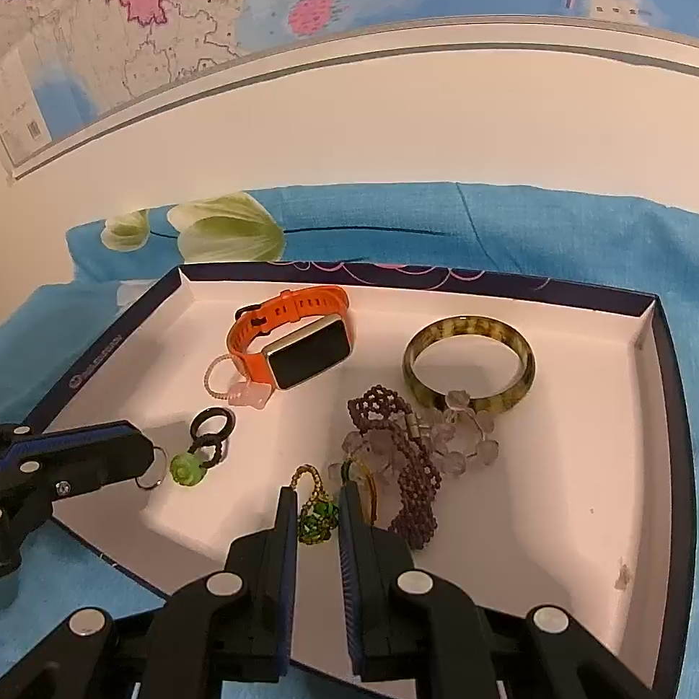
For the orange watch to reach the tray at (582, 518), which depth direction relative to the camera is needed: farther or closer?
[A] farther
[B] closer
[B] closer
Is the measured width of the orange watch above 4 centimeters?
[A] Yes
[B] No
[A] Yes
Is the orange watch found to the left or right of the tray at (582, 518) in this wrist-cam image?
[A] right
[B] left
[B] left
Picture-wise, is the orange watch up or down from the tray at (582, 518)?
[A] up
[B] down
[A] up
